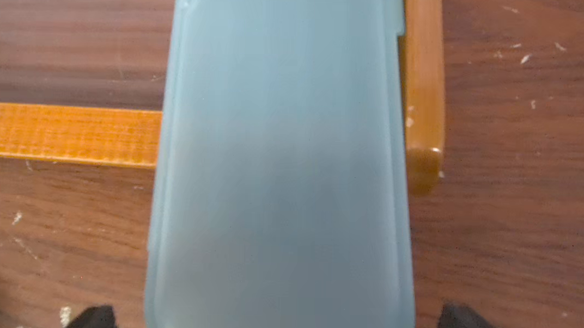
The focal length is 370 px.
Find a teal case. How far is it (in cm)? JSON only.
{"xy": [279, 308], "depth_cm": 9.5}
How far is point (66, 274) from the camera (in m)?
0.150
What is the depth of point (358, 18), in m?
0.115
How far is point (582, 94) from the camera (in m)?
0.140
